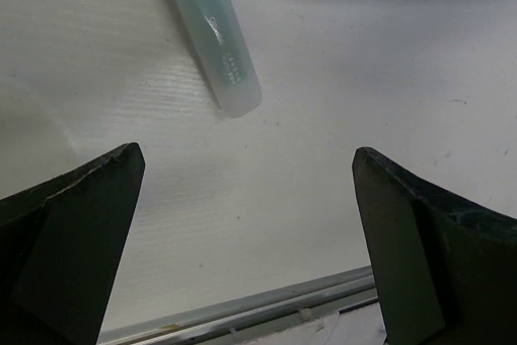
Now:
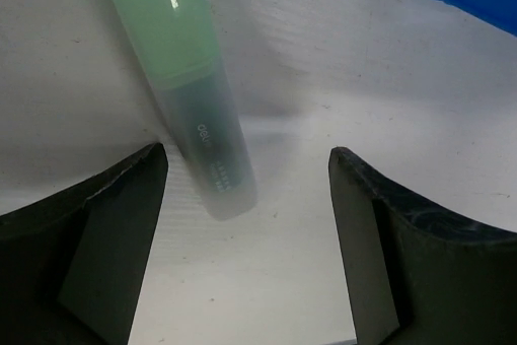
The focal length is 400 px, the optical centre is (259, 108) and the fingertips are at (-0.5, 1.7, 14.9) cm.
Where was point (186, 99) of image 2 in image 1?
out of view
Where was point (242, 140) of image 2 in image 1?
[243, 38]
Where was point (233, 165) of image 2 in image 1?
[240, 59]
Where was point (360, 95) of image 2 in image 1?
[324, 5]
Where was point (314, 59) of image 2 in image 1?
out of view
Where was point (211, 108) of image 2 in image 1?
[217, 5]
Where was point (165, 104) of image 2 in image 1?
[183, 2]
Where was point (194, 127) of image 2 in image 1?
[206, 21]
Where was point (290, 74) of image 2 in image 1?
out of view
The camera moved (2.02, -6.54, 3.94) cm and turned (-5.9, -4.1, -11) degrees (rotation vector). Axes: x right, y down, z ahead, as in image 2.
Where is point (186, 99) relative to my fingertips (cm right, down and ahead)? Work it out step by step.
In image 1: out of view, so can't triangulate
Depth ≈ 12.8 cm
Right of the camera = (x - centre x) · depth / focal length = (186 - 259) · 12.8 / 400 = -2.3 cm
Down from the camera = (y - centre y) · depth / focal length = (99 - 108) · 12.8 / 400 = -0.3 cm
Offset = (right, down, depth) - fingertips = (-2.3, -0.3, 12.8) - (-0.5, 1.7, 14.9) = (-1.8, -2.0, -2.1) cm
Between the fingers? no
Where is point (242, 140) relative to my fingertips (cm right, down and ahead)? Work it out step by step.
In image 1: (243, 38)
Lens distortion: small
With the camera's turn undone = (243, 38) rotated by (5.9, 4.1, 11) degrees = (289, -4)
Shift in y = -4 - 140 = -144 px
Pixels from centre = -4 - 108 = -112 px
Depth = (focal length · move down - pixels from centre · move ahead) / shift = (400 · (-6.54) - (-112) · 3.94) / (-144) = (-2616 - (-441.28)) / (-144) = -2174.72 / (-144) = 15.1 cm
Right of the camera = (x - centre x) · depth / focal length = (242 - 259) · 15.1 / 400 = -0.6 cm
Down from the camera = (y - centre y) · depth / focal length = (140 - 108) · 15.1 / 400 = 1.2 cm
Offset = (right, down, depth) - fingertips = (-0.6, 1.2, 15.1) - (-0.5, 1.7, 14.9) = (-0.1, -0.5, 0.2) cm
Between the fingers? yes
